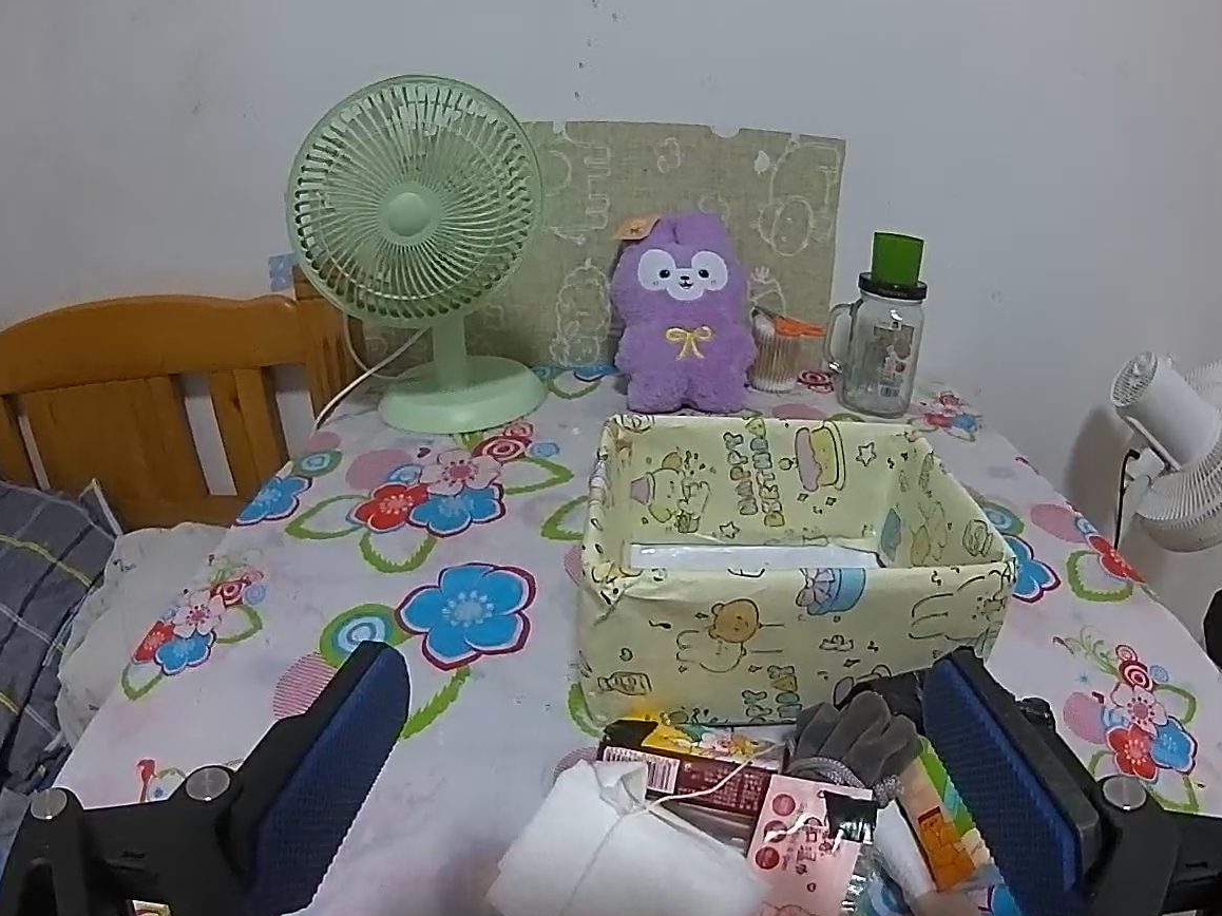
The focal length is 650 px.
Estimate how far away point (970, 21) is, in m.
0.583
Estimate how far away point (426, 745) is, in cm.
28.1
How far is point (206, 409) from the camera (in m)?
0.729
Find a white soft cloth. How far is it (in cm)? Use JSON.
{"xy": [150, 568], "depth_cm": 50.7}
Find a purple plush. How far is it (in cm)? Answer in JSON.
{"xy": [678, 287], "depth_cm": 62.8}
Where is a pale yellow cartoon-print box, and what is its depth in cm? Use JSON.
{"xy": [684, 644], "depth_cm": 26.7}
